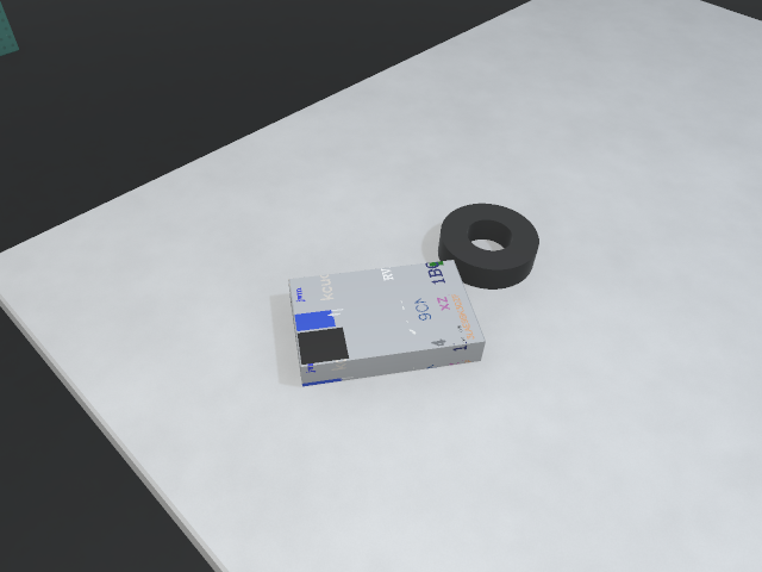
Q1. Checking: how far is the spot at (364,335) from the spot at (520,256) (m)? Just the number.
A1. 0.127

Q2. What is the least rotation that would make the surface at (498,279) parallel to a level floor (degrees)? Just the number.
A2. 90

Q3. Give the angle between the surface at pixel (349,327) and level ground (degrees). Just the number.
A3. 0

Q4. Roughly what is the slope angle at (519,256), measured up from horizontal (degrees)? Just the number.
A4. 1

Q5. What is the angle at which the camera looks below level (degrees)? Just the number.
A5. 47

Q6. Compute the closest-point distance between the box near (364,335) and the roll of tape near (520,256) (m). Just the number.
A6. 0.004

